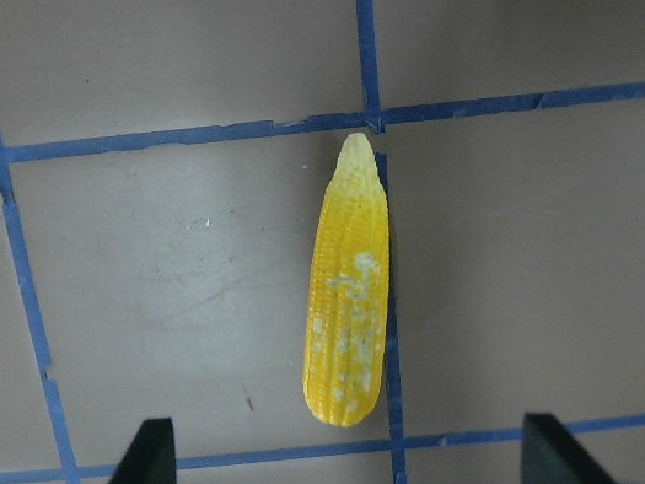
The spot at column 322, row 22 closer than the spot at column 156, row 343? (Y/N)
Y
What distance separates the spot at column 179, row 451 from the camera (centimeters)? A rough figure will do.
42 centimetres
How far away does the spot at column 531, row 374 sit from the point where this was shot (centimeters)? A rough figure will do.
41 centimetres
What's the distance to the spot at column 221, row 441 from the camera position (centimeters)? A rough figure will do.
42 centimetres
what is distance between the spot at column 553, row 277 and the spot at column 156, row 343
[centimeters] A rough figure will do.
28 centimetres
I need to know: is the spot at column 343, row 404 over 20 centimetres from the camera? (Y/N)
Y
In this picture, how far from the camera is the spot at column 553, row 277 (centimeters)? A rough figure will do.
39 centimetres
